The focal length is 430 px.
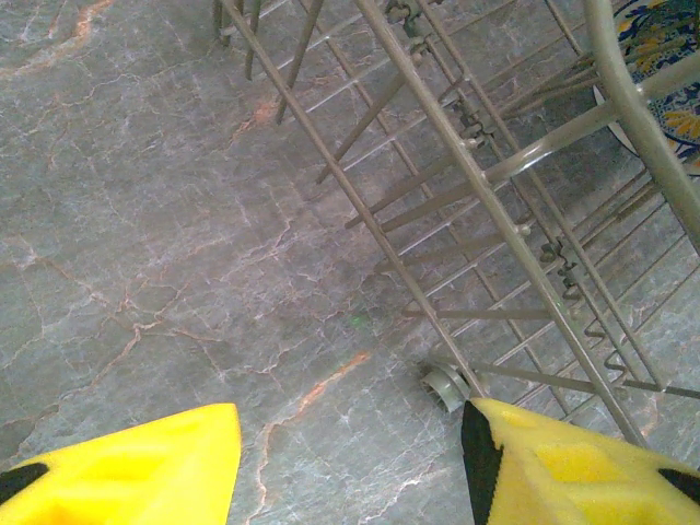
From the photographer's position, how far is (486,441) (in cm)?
7.8

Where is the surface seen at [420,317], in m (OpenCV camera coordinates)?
(0.050, 0.036, 0.285)

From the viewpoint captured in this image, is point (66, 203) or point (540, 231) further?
point (540, 231)

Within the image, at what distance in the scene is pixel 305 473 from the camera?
0.254 metres

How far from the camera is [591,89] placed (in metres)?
0.348

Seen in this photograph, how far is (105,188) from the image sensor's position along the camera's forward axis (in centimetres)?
24.4

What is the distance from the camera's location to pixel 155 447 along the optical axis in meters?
0.071

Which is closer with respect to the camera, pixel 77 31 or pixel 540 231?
pixel 77 31

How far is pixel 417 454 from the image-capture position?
0.896 feet

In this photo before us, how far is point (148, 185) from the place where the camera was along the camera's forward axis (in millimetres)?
250

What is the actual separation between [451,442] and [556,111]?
0.264 m

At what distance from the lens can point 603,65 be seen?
8.6 centimetres

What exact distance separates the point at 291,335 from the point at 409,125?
0.164 metres

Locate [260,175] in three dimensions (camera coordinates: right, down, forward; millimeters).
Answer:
(-52, -55, 269)

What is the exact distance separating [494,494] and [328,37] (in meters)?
0.292

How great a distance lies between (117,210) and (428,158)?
0.202m

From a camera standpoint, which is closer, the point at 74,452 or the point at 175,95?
the point at 74,452
